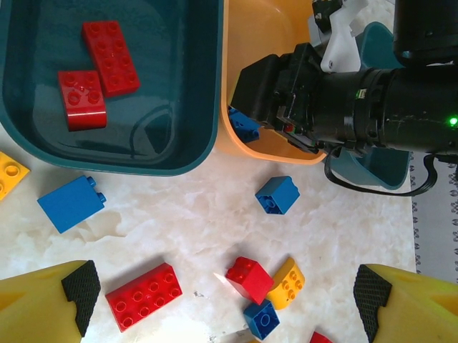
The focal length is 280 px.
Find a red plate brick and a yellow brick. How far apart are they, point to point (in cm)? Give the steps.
Red plate brick: pixel (143, 295), depth ~ 25.9 cm
Yellow brick: pixel (288, 283), depth ~ 34.8 cm
Offset across the image ~ 15.7 cm
Depth offset = 34.8 - 25.9 = 8.9 cm
Distance = sqrt(offset across the image**2 + depth offset**2) = sqrt(15.7**2 + 8.9**2) = 18.0 cm
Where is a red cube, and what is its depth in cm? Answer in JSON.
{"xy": [249, 279], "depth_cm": 30.7}
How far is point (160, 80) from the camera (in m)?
0.301
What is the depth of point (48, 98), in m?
0.245
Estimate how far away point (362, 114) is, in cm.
19.4
